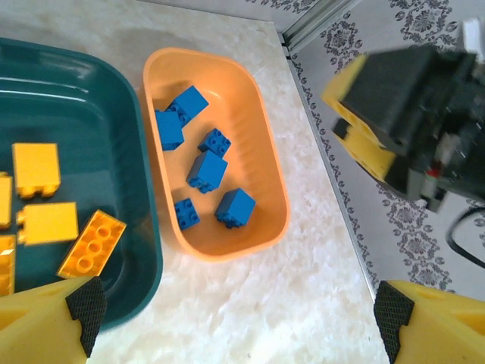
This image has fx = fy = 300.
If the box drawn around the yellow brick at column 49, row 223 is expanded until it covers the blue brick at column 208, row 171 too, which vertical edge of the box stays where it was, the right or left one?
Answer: Left.
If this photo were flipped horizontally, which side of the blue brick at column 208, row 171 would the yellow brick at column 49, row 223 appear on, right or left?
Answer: Right.
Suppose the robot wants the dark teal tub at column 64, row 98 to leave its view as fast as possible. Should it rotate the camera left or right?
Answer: Right.
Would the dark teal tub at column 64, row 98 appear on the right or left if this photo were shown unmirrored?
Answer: Left.
